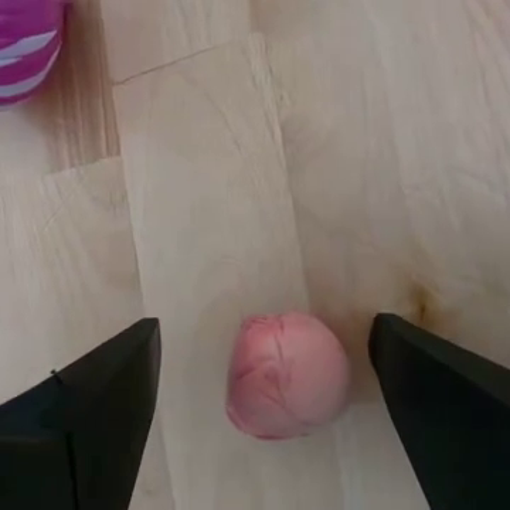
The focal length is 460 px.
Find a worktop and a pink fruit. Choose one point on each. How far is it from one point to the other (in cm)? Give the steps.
Worktop: pixel (448, 156), depth ≈ 10.5 cm
Pink fruit: pixel (285, 374), depth ≈ 9.6 cm
Difference in the image plane ≈ 6.2 cm
Depth difference = 10.5 - 9.6 = 0.9 cm
Straight-line distance = sqrt(difference in the image plane^2 + depth difference^2) = sqrt(6.2^2 + 0.9^2) = 6.3 cm
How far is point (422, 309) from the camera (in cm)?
10.8
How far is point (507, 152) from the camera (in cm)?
10.1
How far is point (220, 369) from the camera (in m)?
0.126
